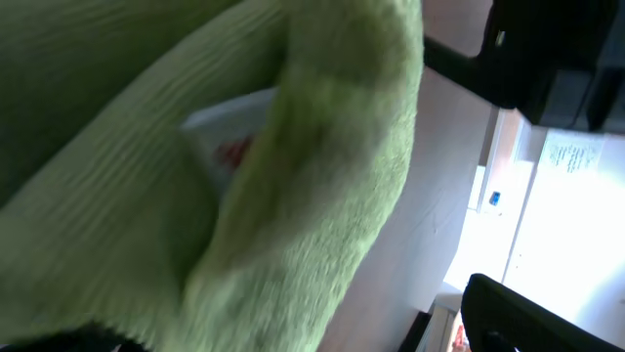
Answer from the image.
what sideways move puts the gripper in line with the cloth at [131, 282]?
1.6 inches left.

